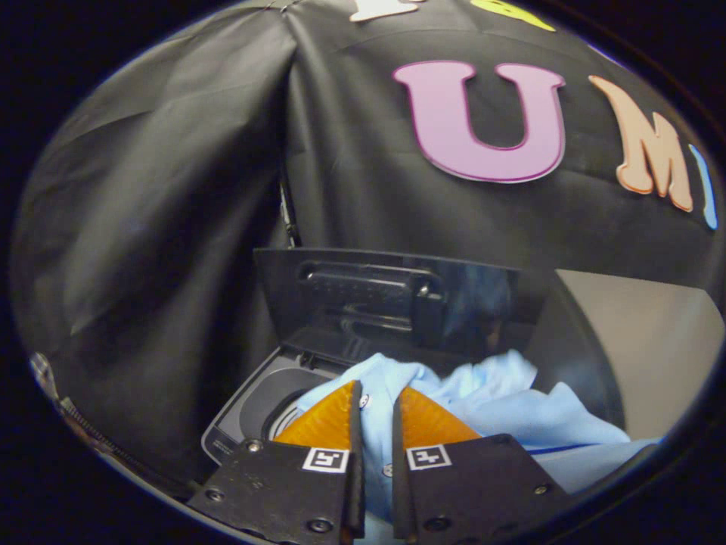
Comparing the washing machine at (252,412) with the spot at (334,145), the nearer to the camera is the washing machine at (252,412).
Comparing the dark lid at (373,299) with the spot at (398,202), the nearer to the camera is the dark lid at (373,299).
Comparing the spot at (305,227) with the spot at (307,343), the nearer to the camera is the spot at (307,343).
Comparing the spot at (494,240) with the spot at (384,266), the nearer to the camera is the spot at (384,266).
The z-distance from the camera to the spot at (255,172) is 38 cm.
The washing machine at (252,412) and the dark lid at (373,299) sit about 29 cm from each other.
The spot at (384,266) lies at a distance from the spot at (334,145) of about 31 cm.
